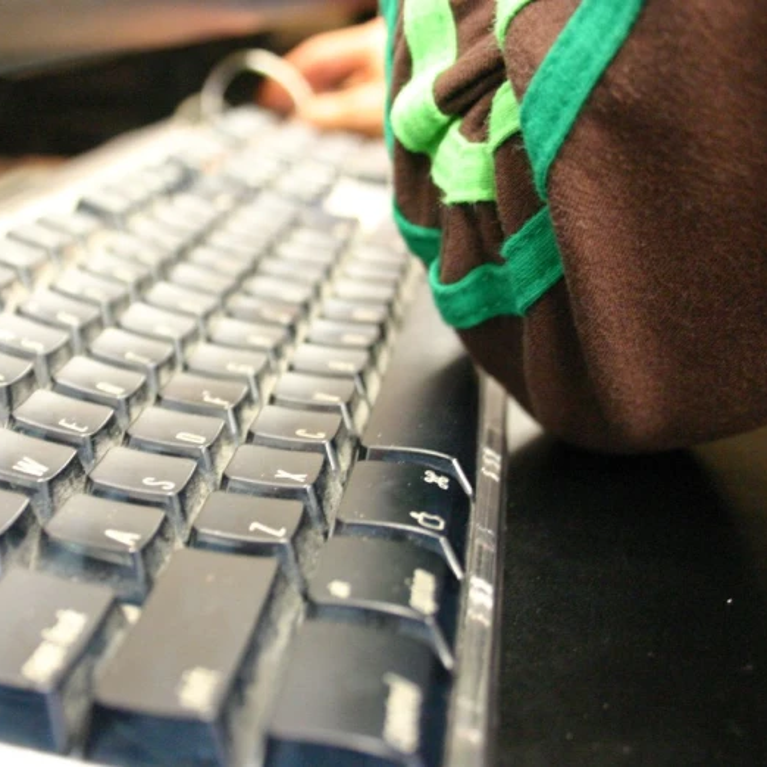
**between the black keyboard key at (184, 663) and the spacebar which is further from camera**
The spacebar lies farther out.

